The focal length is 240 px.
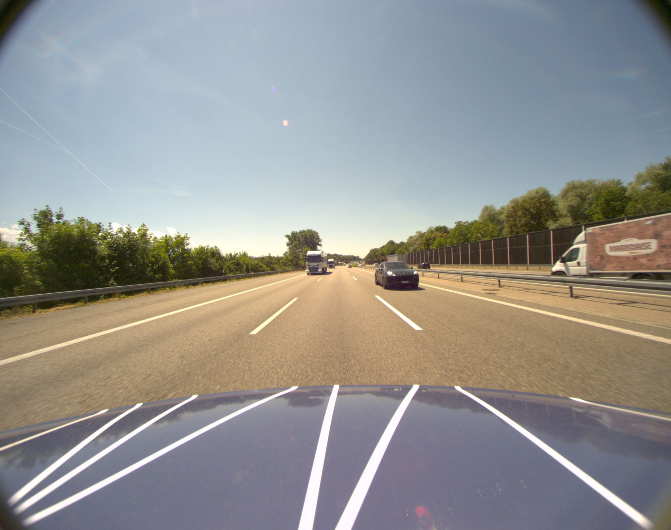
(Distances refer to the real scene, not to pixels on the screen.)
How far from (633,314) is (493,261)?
42.9 metres

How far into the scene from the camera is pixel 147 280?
61.5 feet

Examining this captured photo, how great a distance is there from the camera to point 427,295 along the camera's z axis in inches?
465

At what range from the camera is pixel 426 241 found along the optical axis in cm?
7939

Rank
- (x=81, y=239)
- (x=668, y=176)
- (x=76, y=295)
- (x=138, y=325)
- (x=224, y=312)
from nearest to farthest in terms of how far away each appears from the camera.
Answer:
(x=138, y=325) → (x=224, y=312) → (x=76, y=295) → (x=81, y=239) → (x=668, y=176)

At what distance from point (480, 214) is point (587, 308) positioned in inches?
2698

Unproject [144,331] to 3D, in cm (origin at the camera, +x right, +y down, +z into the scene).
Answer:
(-526, 174, 646)

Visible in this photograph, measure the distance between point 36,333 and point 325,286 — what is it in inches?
544

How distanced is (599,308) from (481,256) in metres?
45.3

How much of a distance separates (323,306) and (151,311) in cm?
688

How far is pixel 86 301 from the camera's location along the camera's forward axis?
13614 millimetres

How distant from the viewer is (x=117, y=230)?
16788 millimetres

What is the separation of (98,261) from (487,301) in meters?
22.4

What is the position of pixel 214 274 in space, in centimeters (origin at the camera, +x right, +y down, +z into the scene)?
(-1733, 92, 3349)

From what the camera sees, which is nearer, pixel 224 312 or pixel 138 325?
pixel 138 325

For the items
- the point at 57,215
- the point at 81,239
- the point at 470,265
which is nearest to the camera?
the point at 81,239

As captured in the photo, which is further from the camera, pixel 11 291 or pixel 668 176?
pixel 668 176

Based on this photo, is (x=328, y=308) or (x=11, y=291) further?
(x=11, y=291)

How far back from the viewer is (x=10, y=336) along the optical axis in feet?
21.2

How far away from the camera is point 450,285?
1599 centimetres

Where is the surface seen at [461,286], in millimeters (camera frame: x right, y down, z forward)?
(8039, 1186, 15245)

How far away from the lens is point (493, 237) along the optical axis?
1845 inches

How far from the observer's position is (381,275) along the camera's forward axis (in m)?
16.8
